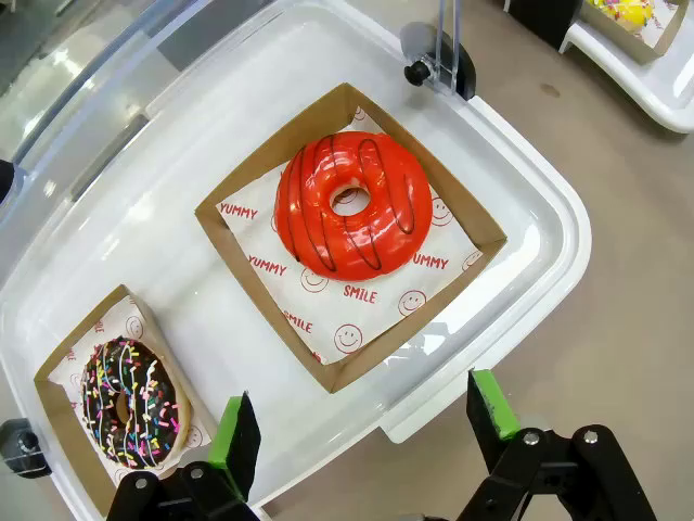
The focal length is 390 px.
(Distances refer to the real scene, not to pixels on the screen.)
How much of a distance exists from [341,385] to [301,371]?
37 mm

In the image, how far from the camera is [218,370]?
0.823ft

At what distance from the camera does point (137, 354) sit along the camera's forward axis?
22.8 centimetres

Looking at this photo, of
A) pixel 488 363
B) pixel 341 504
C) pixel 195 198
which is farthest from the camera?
pixel 195 198

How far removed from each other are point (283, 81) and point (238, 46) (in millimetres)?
56

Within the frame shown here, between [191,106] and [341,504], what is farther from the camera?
[191,106]

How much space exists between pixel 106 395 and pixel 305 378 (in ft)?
0.469

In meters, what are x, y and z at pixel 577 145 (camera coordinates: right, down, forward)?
(0.166, -0.085, 0.238)

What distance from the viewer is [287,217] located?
222mm

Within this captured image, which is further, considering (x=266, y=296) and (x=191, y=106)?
(x=191, y=106)

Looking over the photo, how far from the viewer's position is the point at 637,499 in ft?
0.193

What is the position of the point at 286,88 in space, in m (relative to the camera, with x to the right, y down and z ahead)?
(-0.045, -0.134, 0.276)

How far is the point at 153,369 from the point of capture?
224mm

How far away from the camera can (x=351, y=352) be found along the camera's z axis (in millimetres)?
235

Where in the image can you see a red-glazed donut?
(351,204)

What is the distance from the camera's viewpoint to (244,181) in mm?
248

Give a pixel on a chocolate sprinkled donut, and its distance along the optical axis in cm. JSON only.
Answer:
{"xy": [128, 401], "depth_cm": 22.1}

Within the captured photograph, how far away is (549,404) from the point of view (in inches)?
8.61

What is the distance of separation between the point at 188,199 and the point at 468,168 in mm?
201
